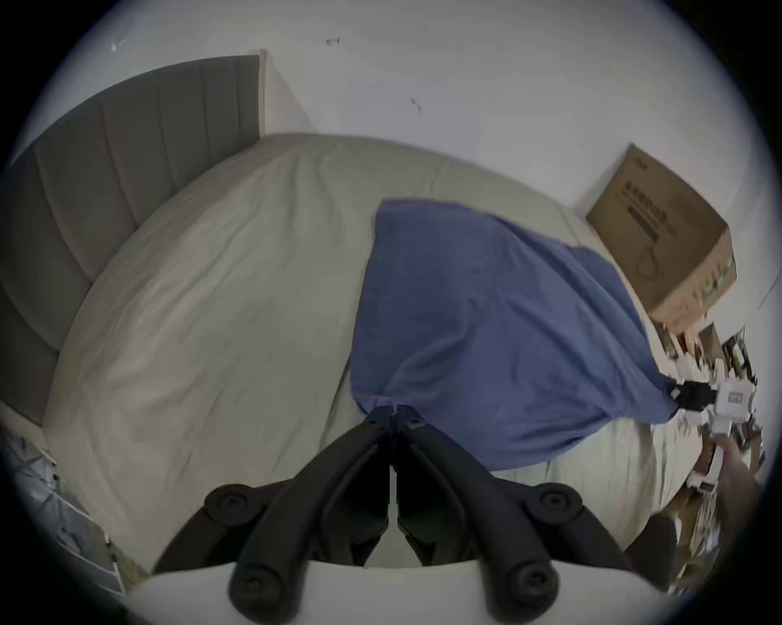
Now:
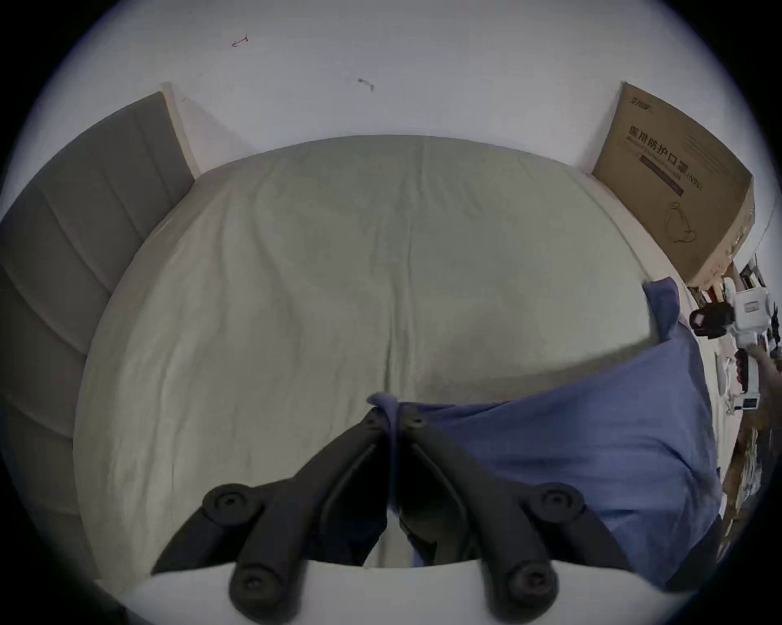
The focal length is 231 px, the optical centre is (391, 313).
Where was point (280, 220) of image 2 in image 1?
[338, 178]
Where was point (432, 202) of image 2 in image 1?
[439, 195]
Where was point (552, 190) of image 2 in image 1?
[534, 214]
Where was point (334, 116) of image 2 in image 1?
[385, 124]
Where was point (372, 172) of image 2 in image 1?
[405, 169]
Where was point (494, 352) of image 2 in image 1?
[456, 265]
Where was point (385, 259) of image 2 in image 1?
[403, 212]
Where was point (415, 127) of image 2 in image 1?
[444, 148]
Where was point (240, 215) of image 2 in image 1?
[308, 168]
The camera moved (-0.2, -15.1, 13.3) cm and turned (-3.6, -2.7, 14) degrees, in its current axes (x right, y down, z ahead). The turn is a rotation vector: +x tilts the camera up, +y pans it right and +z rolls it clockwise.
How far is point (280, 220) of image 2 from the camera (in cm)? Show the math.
In image 1: (338, 178)
Lens distortion: too large to triangulate
Depth ≈ 29.7 cm
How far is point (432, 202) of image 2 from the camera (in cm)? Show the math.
In image 1: (439, 195)
Lens distortion: too large to triangulate
Depth ≈ 31.9 cm
